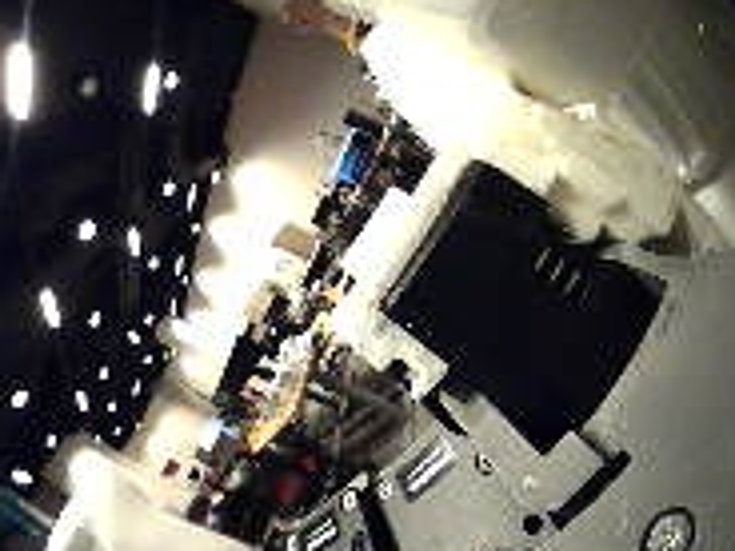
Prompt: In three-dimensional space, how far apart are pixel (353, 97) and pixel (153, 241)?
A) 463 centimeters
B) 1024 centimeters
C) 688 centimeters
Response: A

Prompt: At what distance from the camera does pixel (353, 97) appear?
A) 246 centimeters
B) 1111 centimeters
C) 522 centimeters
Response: C

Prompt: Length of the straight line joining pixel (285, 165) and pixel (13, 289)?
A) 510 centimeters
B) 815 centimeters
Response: A

